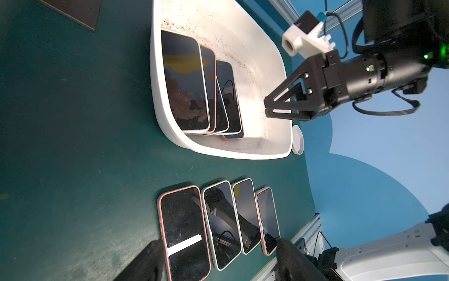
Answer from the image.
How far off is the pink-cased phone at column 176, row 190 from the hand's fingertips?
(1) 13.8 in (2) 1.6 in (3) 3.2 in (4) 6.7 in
4
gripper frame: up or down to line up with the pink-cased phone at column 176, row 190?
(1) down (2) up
1
